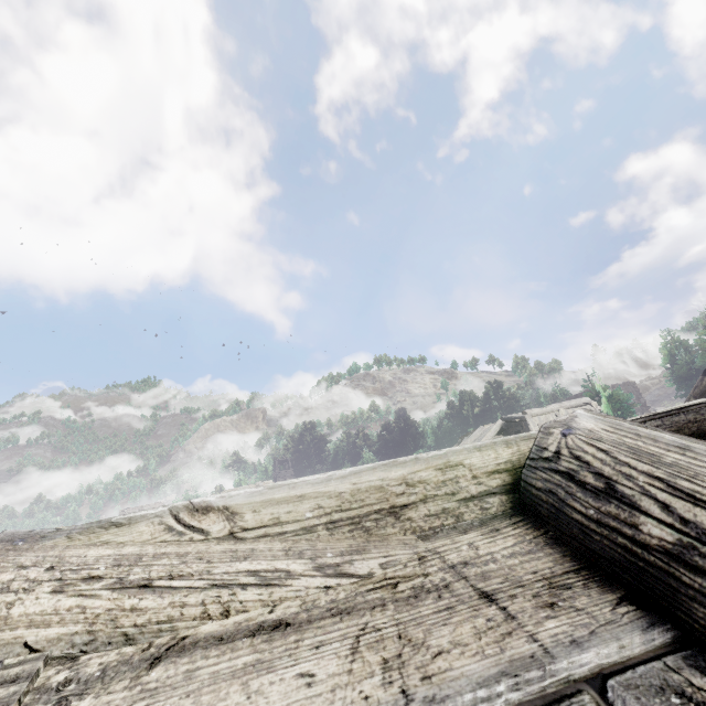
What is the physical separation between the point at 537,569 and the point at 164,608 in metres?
1.07

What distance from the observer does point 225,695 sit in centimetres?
80

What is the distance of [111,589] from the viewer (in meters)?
1.00

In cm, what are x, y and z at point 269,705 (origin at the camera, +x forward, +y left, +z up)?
(77, 18, -77)

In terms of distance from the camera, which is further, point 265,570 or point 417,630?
point 265,570

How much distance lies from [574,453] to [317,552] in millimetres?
897

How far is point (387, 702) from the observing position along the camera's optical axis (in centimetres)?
74

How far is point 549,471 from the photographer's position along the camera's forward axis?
1210mm

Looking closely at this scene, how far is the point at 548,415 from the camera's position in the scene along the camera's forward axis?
20.7 m

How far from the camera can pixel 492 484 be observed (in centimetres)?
135

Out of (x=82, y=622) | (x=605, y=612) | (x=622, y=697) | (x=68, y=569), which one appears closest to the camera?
(x=622, y=697)

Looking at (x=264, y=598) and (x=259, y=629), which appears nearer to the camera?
(x=259, y=629)

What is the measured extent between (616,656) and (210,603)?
1.02 metres

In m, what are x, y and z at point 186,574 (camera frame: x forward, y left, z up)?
(1.05, 0.49, -0.66)

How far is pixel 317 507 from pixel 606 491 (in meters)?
0.90

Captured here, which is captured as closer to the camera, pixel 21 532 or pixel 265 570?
pixel 265 570

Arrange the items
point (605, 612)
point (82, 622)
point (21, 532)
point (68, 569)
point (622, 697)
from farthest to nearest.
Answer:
point (21, 532), point (68, 569), point (82, 622), point (605, 612), point (622, 697)

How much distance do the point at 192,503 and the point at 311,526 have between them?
0.42 metres

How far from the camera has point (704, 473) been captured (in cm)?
88

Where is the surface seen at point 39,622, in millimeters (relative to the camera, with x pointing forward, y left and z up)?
(960, 853, -733)

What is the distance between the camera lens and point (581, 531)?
3.47ft

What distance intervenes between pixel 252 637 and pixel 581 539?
3.21ft

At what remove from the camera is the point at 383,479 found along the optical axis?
4.32 ft
